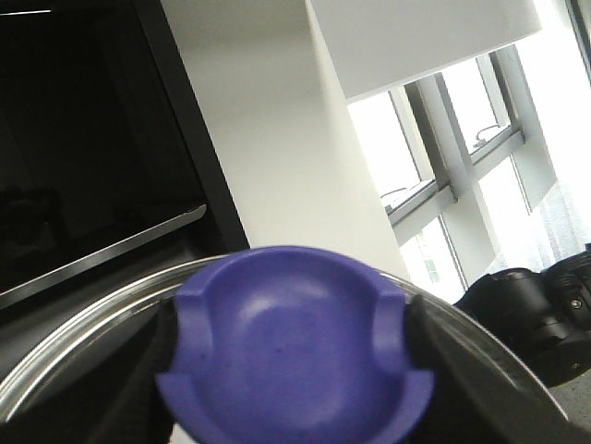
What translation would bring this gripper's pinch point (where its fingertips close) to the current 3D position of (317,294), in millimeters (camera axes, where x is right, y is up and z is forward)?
(6, 10, 0)

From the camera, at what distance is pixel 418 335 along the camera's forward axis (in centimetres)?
10.3

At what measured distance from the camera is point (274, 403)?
0.326 ft

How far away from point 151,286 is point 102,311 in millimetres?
21

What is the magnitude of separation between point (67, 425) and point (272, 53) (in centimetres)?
70.0

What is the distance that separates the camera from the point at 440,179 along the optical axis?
1778 mm

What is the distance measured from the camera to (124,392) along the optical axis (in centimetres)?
8.7

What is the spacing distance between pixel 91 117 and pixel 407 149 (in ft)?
4.750

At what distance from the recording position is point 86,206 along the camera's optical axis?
468 mm

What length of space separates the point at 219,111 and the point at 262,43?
15.3 centimetres

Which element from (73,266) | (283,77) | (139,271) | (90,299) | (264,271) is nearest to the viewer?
(264,271)

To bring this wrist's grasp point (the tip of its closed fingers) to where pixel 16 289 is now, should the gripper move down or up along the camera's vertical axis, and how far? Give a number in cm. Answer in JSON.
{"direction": "down", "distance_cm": 3.7}

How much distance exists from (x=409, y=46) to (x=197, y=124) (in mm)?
933

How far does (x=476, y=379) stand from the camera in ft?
0.287

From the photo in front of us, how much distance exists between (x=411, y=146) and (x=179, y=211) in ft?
4.610

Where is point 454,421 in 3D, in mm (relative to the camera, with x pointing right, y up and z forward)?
(32, -44, 94)

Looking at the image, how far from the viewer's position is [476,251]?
5.921ft

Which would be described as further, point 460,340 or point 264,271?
point 264,271

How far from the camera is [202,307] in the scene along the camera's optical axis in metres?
0.102

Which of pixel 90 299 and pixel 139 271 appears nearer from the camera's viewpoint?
pixel 90 299

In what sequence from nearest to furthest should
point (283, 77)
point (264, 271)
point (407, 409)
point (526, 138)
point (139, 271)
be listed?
1. point (407, 409)
2. point (264, 271)
3. point (139, 271)
4. point (283, 77)
5. point (526, 138)

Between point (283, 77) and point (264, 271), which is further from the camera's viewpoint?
point (283, 77)

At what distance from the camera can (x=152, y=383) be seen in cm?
8.9

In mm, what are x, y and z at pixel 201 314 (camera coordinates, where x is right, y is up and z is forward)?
(-21, -25, 101)

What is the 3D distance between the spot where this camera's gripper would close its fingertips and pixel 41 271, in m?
0.358

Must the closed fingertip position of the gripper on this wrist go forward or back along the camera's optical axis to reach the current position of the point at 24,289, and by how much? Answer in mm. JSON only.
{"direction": "forward", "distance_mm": 264}

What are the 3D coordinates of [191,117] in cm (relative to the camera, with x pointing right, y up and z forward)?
(-11.5, 9.6, 50.3)
